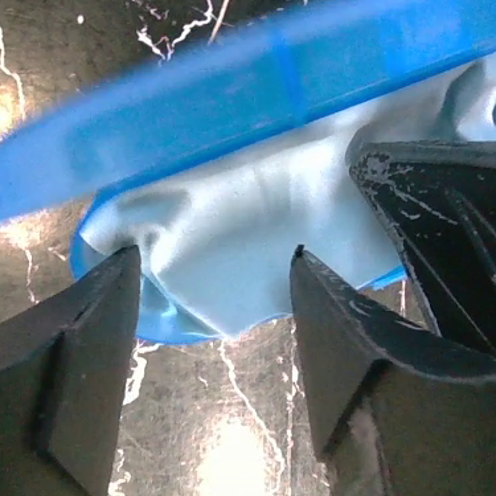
Let me know the depth of the light blue cloth at (245,205). Answer in m. Roughly is fine. 0.16
lateral delta fingertips to the light blue cloth at (245,205)
Answer in m. Roughly is fine. 0.01 to the right
